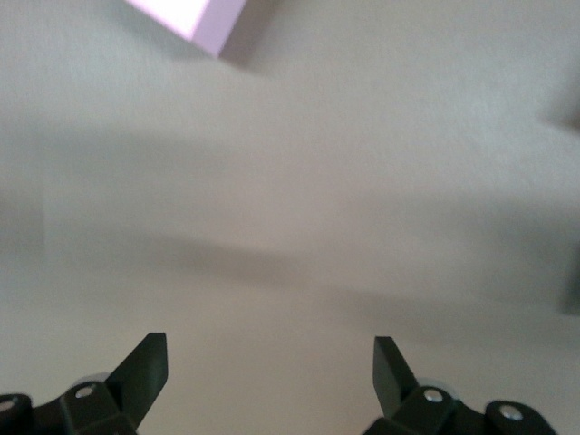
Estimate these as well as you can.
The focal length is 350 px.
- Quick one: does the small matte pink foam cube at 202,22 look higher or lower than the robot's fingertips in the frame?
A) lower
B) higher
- B)
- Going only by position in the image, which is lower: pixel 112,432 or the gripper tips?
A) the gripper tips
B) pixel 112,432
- B)
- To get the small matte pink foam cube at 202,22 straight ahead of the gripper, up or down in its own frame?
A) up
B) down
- A)
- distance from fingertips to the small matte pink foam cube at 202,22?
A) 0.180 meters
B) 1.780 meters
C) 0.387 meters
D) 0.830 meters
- A)
